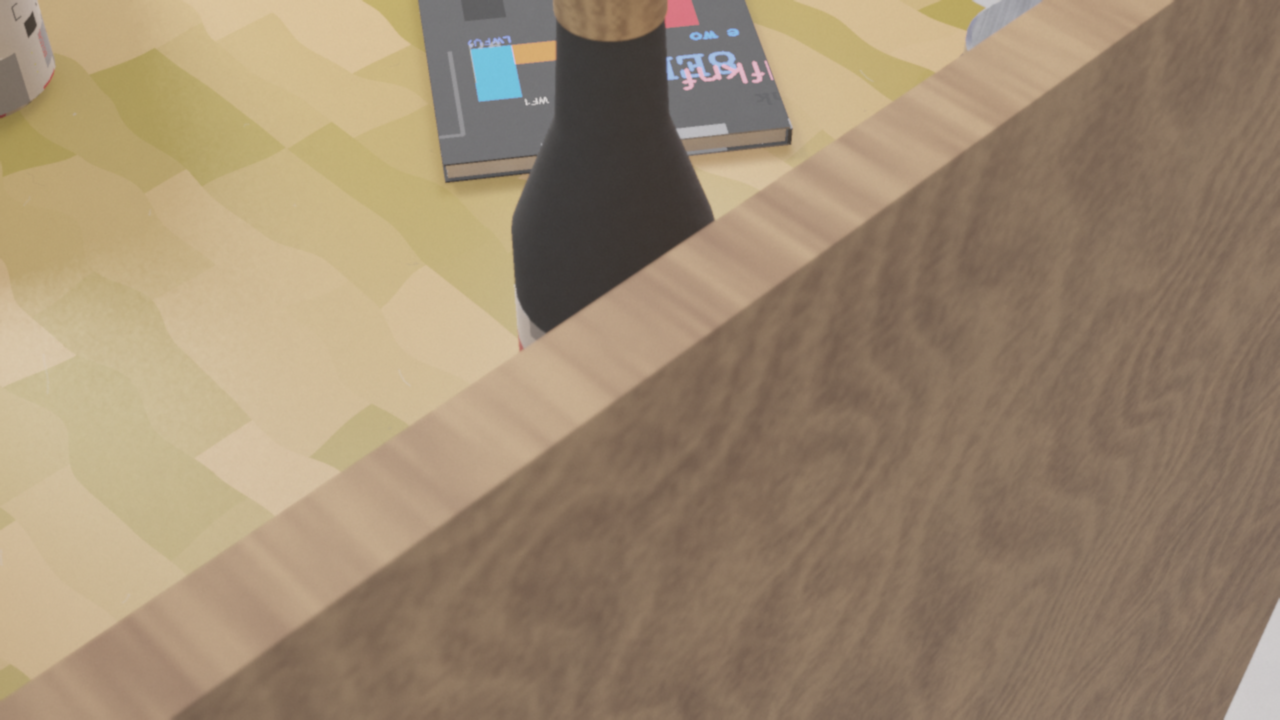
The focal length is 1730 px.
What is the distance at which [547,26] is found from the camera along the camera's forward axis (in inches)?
31.13

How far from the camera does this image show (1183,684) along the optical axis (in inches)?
32.74

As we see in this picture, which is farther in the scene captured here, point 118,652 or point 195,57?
point 195,57

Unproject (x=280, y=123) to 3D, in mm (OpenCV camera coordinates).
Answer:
(-158, -104, 758)

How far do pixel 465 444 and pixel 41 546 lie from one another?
36.0 centimetres

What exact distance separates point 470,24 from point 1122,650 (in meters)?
0.396

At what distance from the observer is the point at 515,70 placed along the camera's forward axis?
768 mm

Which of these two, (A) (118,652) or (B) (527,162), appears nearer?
(A) (118,652)

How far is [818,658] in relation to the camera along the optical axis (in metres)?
0.439

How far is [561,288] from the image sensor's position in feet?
1.605

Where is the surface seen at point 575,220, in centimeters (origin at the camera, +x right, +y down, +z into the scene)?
(-1.8, -3.9, 47.8)

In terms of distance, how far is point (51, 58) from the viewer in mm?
770

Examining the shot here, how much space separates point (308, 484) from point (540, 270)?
17.0cm

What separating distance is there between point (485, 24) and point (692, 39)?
0.095 metres

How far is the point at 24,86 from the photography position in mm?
752

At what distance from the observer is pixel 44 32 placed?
0.761 m

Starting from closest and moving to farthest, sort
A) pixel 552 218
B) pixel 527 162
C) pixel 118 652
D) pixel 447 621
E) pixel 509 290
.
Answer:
pixel 118 652
pixel 447 621
pixel 552 218
pixel 509 290
pixel 527 162

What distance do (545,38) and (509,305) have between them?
0.163 m

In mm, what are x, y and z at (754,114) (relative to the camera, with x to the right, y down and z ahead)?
(50, -106, 747)

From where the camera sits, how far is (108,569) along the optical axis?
23.24 inches

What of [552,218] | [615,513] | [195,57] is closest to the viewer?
[615,513]

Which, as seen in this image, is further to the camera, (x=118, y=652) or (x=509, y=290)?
(x=509, y=290)

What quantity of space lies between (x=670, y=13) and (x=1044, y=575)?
1.170ft
